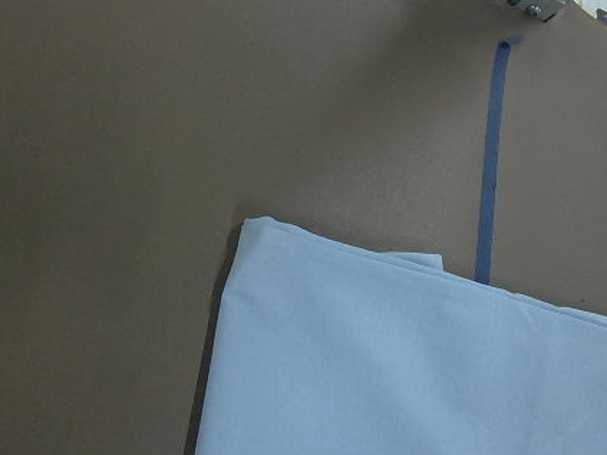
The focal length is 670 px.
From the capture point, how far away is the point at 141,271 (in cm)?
30.3

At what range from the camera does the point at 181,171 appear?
32.4 centimetres

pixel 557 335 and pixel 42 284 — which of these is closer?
pixel 42 284

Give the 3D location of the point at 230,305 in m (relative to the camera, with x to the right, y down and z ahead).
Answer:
(-0.034, 0.036, 0.314)

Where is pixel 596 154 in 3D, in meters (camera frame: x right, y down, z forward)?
(0.194, -0.049, 0.433)

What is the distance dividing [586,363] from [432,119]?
169mm

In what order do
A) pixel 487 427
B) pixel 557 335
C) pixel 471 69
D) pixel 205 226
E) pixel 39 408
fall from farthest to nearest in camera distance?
pixel 471 69
pixel 557 335
pixel 487 427
pixel 205 226
pixel 39 408

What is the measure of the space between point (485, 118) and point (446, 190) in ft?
0.197

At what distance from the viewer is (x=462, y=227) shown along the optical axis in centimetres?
37.6

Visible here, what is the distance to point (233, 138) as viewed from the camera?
339mm

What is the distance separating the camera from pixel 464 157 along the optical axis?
39.1 centimetres

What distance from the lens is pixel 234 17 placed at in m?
0.359

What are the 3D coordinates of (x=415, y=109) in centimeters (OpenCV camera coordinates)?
(6.5, -6.9, 38.7)

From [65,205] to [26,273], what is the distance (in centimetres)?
3.4

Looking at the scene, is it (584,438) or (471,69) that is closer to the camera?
(584,438)

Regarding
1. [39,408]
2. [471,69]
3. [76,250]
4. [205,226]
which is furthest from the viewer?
[471,69]

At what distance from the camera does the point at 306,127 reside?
1.169ft

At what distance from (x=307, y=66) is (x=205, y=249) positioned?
121 millimetres

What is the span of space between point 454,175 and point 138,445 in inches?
8.75

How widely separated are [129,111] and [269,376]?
14.2 cm

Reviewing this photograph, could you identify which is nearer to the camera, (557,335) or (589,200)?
(557,335)

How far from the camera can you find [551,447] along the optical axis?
0.358 metres

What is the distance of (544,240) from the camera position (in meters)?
0.396
